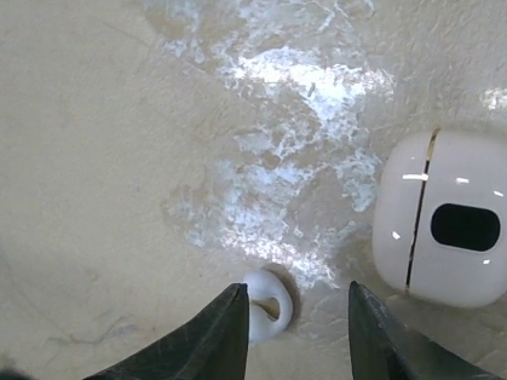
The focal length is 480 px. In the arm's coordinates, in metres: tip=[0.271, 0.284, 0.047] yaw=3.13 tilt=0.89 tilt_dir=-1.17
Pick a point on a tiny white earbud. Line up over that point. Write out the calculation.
Tiny white earbud: pixel (269, 295)
Spot straight below the gripper: (336, 278)
Offset right in the image ≈ -0.027 m
Offset up in the image ≈ -0.008 m
Image right, in the arm's axes = (cos(yaw), sin(yaw)) = (cos(3.13), sin(3.13)) = (-1.000, 0.012)
Image up, in the arm's axes = (-sin(yaw), cos(yaw)) = (-0.012, -1.000)
Move = offset right * image right + offset up * image up = -0.027 * (-1.000, 0.012) + (-0.008) * (-0.012, -1.000) = (0.027, 0.008) m
New position = tip + move = (0.271, 0.284) + (0.027, 0.008) = (0.298, 0.292) m
Distance to move = sqrt(0.027^2 + 0.008^2) = 0.028 m
Already lined up (within 0.02 m)? 0.028 >= 0.02, so no
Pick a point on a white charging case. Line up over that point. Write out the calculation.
White charging case: pixel (454, 205)
Spot straight below the gripper: (336, 278)
Offset right in the image ≈ 0.046 m
Offset up in the image ≈ 0.029 m
Image right, in the arm's axes = (cos(yaw), sin(yaw)) = (cos(3.13), sin(3.13)) = (-1.000, 0.012)
Image up, in the arm's axes = (-sin(yaw), cos(yaw)) = (-0.012, -1.000)
Move = offset right * image right + offset up * image up = 0.046 * (-1.000, 0.012) + 0.029 * (-0.012, -1.000) = (-0.046, -0.028) m
New position = tip + move = (0.271, 0.284) + (-0.046, -0.028) = (0.225, 0.256) m
Distance to move = sqrt((-0.046)^2 + (-0.028)^2) = 0.054 m
Already lined up (within 0.02 m)? 0.054 >= 0.02, so no
